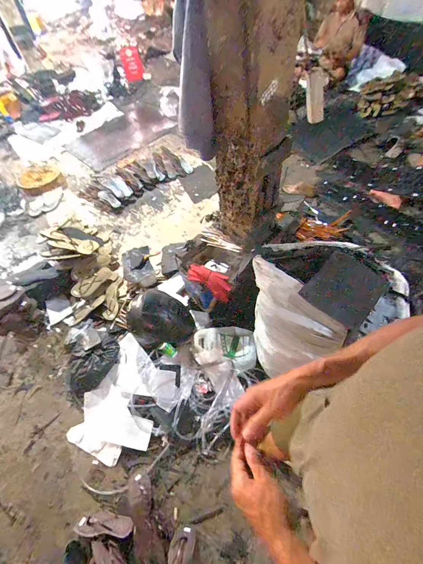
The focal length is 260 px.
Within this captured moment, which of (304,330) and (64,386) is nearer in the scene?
(304,330)

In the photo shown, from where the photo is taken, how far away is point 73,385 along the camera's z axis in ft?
4.275

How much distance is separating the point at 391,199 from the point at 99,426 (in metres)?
2.369

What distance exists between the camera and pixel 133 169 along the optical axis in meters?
2.147

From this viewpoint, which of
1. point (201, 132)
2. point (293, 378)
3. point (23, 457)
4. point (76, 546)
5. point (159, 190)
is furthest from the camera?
point (159, 190)

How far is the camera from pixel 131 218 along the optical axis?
1959mm

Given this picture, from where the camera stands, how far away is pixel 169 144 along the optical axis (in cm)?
230.0

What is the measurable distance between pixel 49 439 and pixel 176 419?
609 millimetres

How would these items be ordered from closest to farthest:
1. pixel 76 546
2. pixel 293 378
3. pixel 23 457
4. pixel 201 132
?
pixel 293 378, pixel 201 132, pixel 76 546, pixel 23 457

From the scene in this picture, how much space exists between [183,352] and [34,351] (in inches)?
33.62

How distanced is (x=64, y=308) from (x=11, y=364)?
37.6 centimetres

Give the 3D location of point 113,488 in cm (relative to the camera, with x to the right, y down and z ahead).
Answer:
(-41.0, 86.1, 110.2)

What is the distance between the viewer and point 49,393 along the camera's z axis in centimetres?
136.8

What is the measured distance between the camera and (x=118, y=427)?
3.985ft

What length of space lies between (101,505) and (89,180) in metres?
2.089

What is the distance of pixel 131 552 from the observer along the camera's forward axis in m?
0.952

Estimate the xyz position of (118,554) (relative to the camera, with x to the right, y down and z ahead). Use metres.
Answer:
(-0.333, 0.976, 0.947)

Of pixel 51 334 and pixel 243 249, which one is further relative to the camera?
pixel 51 334

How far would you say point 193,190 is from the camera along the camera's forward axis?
2.080m

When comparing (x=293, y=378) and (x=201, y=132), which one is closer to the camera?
(x=293, y=378)

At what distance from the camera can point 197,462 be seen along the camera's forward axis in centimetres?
113.1

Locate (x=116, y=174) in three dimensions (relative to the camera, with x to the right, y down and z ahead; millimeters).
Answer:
(-748, -850, 2090)

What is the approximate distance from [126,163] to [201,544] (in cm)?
244.0
